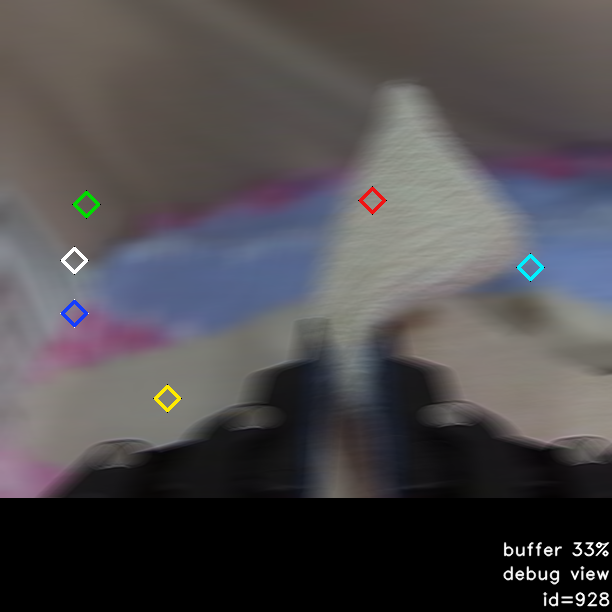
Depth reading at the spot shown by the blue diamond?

70.2 centimeters

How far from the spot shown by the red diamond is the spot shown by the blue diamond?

73.7 centimeters

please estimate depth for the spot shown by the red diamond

12.5 centimeters

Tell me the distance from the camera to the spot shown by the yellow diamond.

45.1 centimeters

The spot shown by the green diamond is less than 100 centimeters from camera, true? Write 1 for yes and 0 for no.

1

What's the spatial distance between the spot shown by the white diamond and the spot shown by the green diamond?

12.1 centimeters

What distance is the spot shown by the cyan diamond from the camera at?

33.0 centimeters

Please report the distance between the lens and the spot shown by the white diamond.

66.9 centimeters

